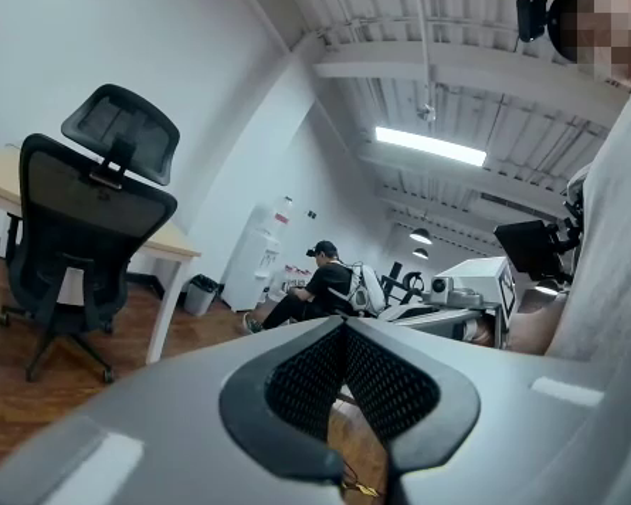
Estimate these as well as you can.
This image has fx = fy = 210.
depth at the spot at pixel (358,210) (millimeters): 4345
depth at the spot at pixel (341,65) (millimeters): 1497
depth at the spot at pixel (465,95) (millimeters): 1417
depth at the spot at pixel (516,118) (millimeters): 1282
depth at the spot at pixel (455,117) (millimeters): 1757
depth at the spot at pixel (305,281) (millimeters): 3470
